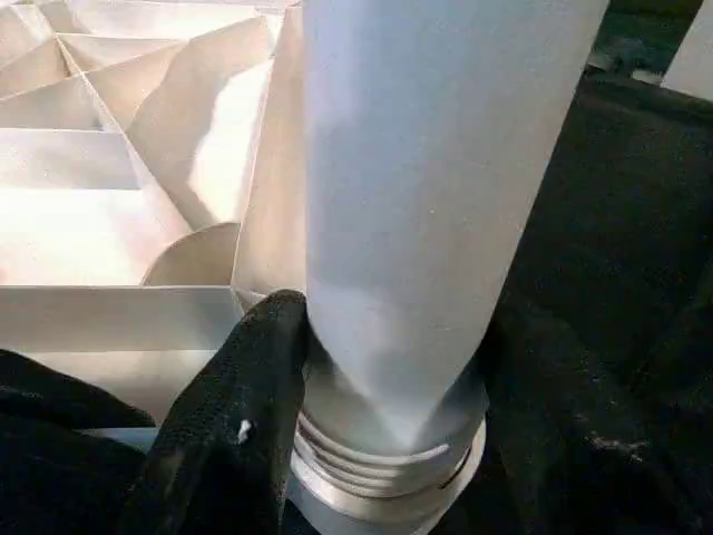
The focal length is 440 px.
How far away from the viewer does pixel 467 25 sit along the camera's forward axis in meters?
0.047

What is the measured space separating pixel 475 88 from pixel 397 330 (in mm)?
38

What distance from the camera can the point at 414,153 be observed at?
0.182 ft

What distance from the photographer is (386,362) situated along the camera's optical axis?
0.076 meters

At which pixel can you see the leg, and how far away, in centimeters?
[422,200], 5.9 centimeters

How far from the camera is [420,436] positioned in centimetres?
8.7

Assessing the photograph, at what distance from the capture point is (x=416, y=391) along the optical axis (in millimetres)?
81

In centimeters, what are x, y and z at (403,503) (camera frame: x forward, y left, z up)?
(9.5, -1.0, -5.1)

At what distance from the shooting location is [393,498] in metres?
0.094

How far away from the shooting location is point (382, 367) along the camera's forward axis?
0.253 ft

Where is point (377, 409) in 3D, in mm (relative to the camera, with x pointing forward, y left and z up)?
(83, -4, -26)

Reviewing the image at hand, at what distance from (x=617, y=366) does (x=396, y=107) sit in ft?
0.744

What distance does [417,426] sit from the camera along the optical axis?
0.086 m
